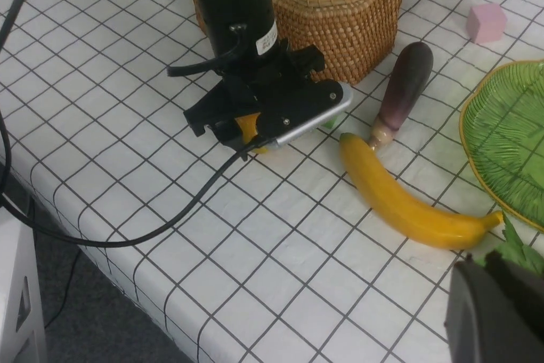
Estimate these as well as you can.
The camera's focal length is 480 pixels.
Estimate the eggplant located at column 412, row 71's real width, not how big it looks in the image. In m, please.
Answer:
0.037 metres
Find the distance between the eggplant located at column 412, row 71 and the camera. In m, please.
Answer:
0.569 metres
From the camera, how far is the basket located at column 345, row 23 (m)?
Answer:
0.519 metres
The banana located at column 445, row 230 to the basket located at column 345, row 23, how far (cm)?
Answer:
24.1 centimetres
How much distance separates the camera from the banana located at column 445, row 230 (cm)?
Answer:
45.9 centimetres
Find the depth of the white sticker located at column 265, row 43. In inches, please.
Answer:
15.7 inches
